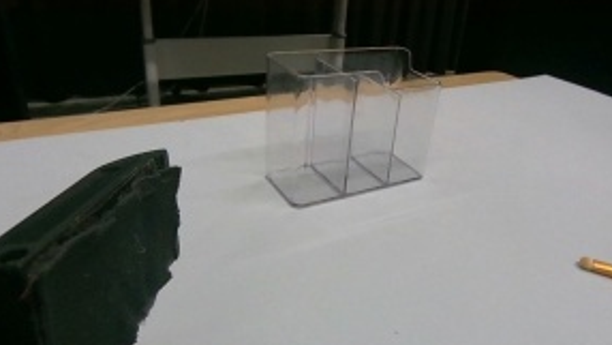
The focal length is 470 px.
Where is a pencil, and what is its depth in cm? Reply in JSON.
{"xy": [589, 264], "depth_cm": 31.4}
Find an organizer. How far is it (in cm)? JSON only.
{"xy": [352, 101], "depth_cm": 33.0}
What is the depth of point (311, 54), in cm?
35.6
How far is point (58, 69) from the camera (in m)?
1.98
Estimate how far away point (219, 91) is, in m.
2.25
